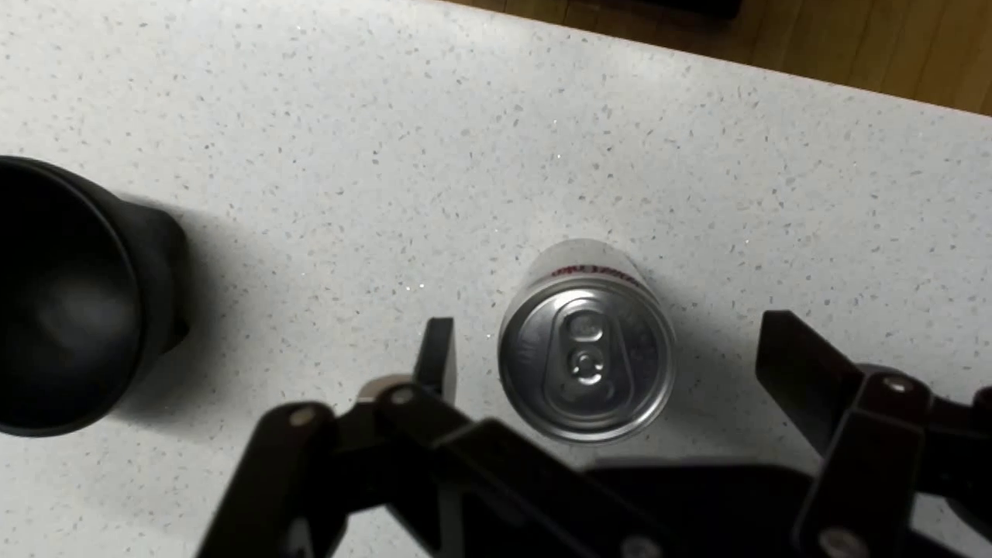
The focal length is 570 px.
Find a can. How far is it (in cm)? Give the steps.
Location: (587, 338)
Endpoints: (498, 341), (674, 341)
Size in pixels = 674 - 498 = 176 px
Actual size ≈ 5.3 cm
Distance = focal length · actual size / size in pixels = 570 · 5.3 / 176 = 17.2 cm
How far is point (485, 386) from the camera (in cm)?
28.8
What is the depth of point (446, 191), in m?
0.28
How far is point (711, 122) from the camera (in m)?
0.26
